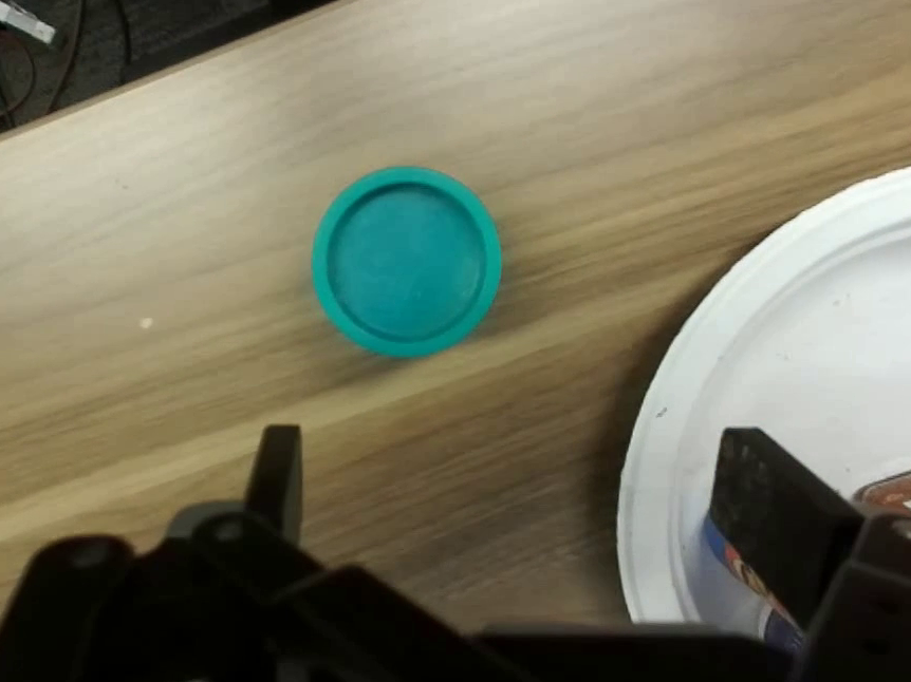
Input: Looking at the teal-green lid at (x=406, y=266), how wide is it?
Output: Around 5.0 centimeters across.
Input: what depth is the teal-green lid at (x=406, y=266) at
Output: 21.2 centimeters or so.
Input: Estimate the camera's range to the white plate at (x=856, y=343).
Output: 25.9 centimeters from the camera.
